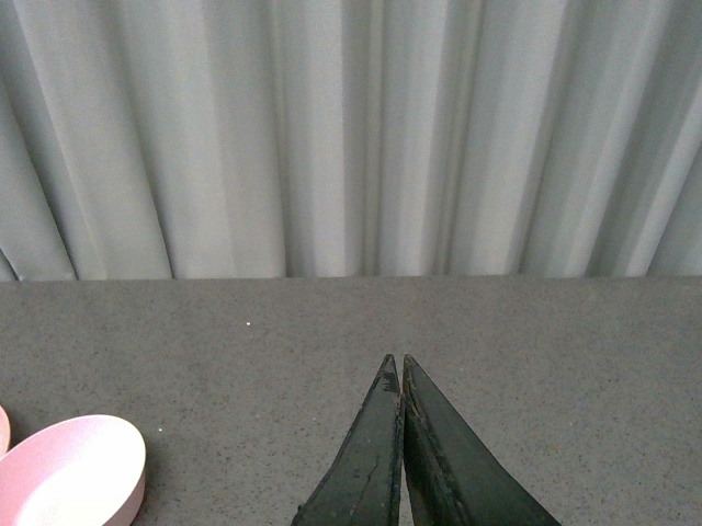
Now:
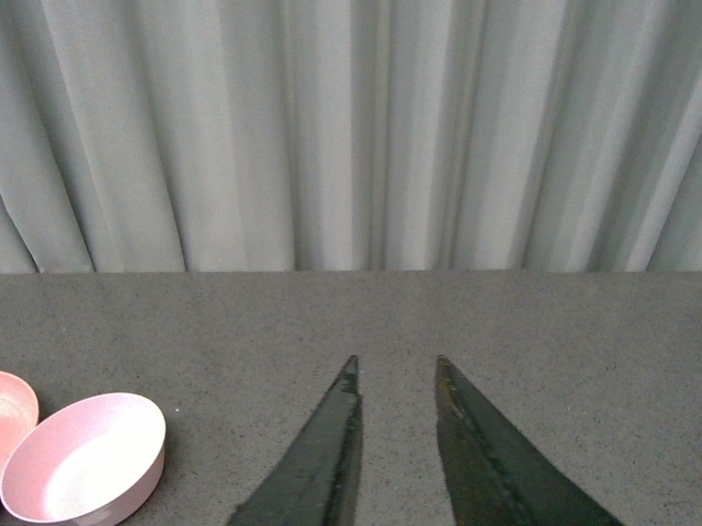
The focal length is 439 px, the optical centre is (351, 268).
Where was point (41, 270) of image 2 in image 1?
[20, 278]
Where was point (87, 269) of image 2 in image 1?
[68, 276]
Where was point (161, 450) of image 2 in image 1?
[141, 477]
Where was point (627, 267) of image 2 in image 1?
[628, 272]
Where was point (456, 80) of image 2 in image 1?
[452, 80]
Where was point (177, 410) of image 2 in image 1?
[160, 430]
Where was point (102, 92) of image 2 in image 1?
[80, 93]
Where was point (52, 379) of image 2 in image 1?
[27, 397]
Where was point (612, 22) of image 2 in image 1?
[614, 20]
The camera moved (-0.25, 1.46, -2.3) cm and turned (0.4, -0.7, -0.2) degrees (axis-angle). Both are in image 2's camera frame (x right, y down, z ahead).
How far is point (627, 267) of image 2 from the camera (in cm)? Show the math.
Same point in image 1: (628, 272)
Lens distortion: small
With the camera's turn undone = (628, 272) rotated by (-0.4, 0.7, 0.2) degrees = (636, 276)
Shift in x = 636 - 627 = 9 px, too small to triangulate
Depth by eye: about 73.4 cm
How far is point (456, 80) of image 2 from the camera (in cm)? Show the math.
Same point in image 1: (452, 80)
Lens distortion: small
With the camera's turn undone = (452, 80) rotated by (-0.4, 0.7, 0.2) degrees = (458, 83)
Shift in y = 83 - 80 = 3 px, too small to triangulate
Depth by eye: about 58.8 cm
